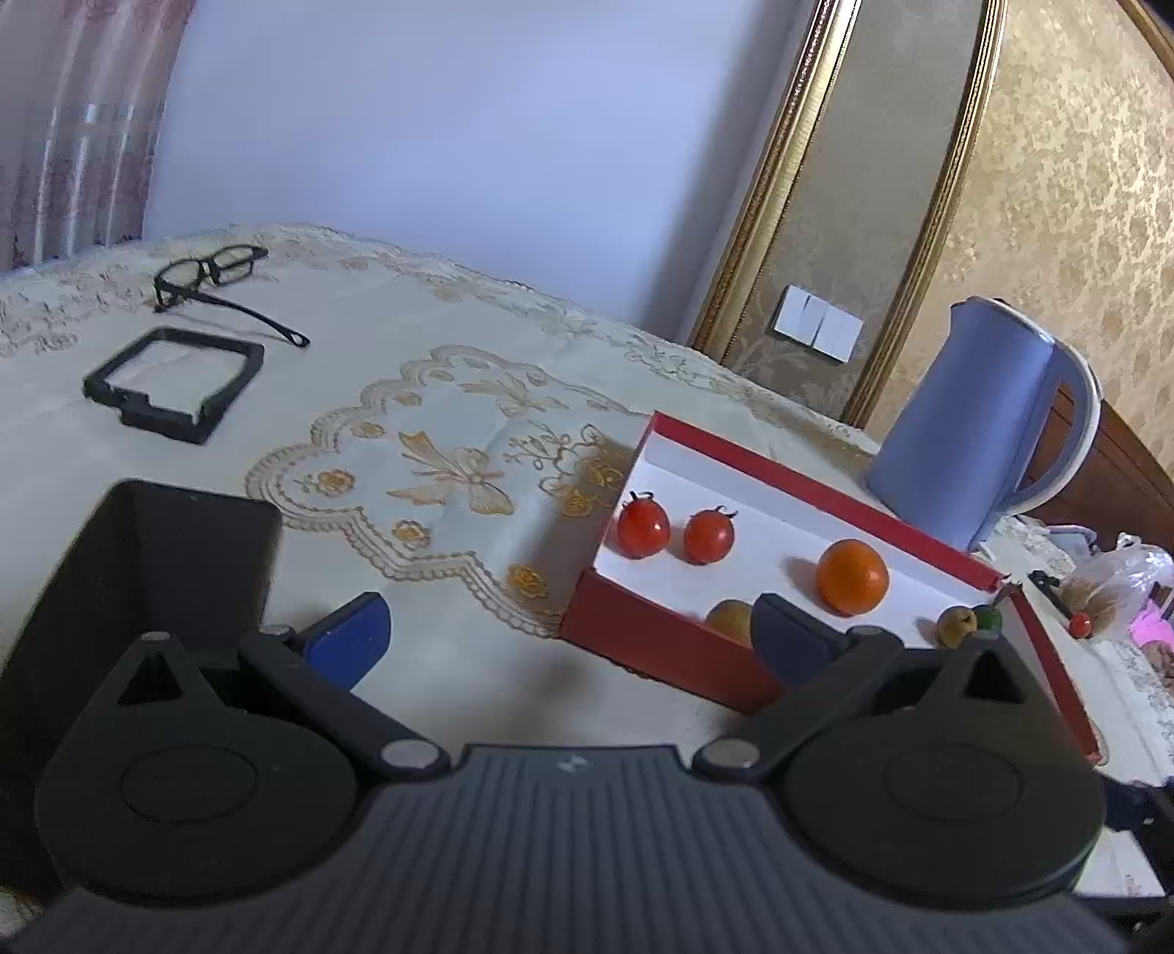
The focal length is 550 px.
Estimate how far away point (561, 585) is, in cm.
22.5
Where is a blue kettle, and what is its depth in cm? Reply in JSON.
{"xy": [952, 461], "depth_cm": 41.3}
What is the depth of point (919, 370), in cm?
98.9
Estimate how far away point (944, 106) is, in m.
0.699
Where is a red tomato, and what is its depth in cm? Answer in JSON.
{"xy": [642, 528], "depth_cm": 25.1}
